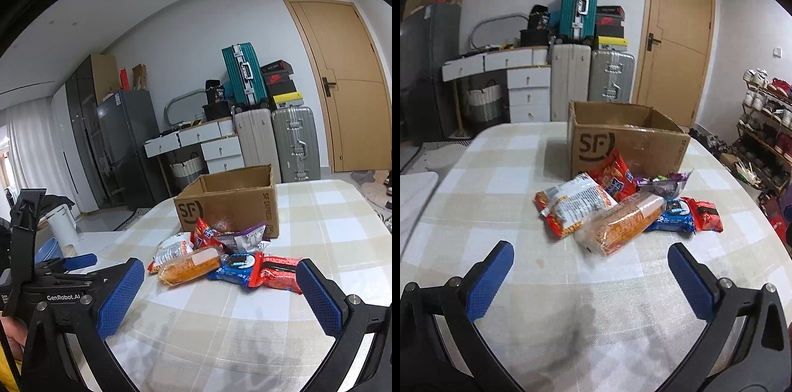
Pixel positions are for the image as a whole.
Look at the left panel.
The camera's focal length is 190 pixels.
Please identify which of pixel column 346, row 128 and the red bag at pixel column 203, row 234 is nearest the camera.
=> the red bag at pixel column 203, row 234
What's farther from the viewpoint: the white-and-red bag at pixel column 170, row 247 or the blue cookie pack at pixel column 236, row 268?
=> the white-and-red bag
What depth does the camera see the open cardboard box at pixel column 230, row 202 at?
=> 32 cm
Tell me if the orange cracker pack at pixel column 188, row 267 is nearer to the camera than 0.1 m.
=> no
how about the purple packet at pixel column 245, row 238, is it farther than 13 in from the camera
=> no
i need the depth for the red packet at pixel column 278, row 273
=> 20 cm
